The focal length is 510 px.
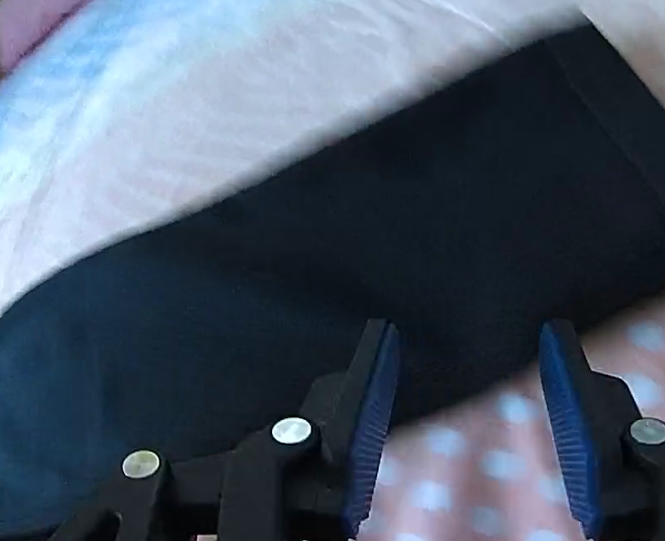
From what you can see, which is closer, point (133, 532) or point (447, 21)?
point (133, 532)

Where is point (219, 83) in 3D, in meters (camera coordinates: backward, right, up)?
(-0.422, -0.106, 0.158)

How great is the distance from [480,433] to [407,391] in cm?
3.0

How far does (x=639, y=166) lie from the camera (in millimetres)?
165

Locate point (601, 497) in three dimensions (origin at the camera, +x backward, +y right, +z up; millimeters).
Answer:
(-59, 34, -33)

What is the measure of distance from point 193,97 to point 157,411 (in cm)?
30.6

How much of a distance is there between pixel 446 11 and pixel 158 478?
33.8 cm

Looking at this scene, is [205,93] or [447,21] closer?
[447,21]

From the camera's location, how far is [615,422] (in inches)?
2.82

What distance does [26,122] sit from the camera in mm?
744

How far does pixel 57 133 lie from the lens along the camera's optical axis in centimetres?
60.3

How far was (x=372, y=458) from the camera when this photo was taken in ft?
0.30

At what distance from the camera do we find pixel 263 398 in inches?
7.73

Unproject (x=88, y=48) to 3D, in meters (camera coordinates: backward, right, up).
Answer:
(-0.842, -0.494, 0.391)

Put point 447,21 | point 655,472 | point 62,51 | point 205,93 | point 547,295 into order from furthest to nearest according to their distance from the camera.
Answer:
point 62,51, point 205,93, point 447,21, point 547,295, point 655,472

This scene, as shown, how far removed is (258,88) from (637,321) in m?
0.32

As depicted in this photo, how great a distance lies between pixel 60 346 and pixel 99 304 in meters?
0.04

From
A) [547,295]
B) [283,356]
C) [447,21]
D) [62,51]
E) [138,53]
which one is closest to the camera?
[547,295]

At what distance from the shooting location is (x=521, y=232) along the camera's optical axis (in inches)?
6.95

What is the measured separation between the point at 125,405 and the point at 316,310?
0.11 meters

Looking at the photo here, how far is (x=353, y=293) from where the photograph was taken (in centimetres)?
19.6

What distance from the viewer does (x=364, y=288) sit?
0.20 m

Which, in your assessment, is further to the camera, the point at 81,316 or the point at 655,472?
the point at 81,316
